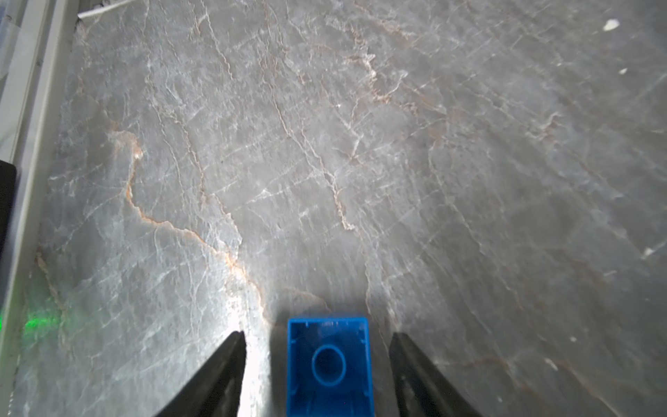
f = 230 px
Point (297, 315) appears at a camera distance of 11.3 centimetres.
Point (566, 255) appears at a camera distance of 10.9 centimetres.
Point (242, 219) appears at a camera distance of 13.1 centimetres.
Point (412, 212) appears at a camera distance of 12.2 centimetres.
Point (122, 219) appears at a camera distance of 13.9 centimetres.
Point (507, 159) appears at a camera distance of 12.5 centimetres.
